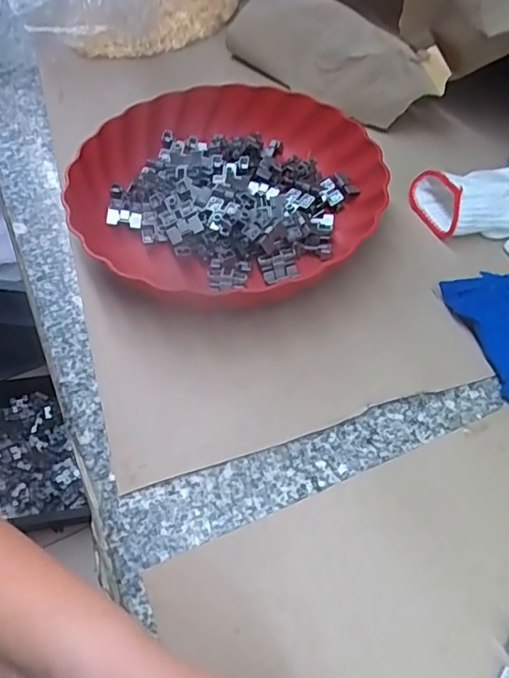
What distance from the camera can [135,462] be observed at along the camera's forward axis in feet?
1.112

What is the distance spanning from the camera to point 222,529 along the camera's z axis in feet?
1.032

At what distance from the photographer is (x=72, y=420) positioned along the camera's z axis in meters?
0.357

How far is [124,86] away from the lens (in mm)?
632

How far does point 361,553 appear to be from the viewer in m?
0.307

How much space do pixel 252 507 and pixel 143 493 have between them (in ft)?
0.216

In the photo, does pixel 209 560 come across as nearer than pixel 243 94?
Yes

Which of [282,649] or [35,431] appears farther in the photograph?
[35,431]

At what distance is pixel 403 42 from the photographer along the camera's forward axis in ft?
1.636

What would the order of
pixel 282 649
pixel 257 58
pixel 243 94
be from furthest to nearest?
pixel 257 58
pixel 243 94
pixel 282 649

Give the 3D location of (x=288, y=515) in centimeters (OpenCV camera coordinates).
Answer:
(2.0, 10.3, 31.7)

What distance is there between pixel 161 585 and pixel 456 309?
0.266 metres

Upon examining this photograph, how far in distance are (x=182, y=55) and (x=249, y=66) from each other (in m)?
0.085

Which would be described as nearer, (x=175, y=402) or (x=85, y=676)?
(x=85, y=676)

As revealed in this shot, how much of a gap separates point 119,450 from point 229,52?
0.487 metres

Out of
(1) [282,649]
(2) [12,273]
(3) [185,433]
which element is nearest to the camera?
(1) [282,649]

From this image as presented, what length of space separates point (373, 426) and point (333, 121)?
0.896 feet

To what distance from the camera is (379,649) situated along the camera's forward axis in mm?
280

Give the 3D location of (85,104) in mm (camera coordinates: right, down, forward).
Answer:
(-192, -268, 618)

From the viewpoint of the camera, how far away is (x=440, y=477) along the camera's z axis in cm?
32.9

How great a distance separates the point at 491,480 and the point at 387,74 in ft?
1.252

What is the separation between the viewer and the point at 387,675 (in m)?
0.272

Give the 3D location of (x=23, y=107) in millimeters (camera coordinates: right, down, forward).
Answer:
(-254, -254, 594)
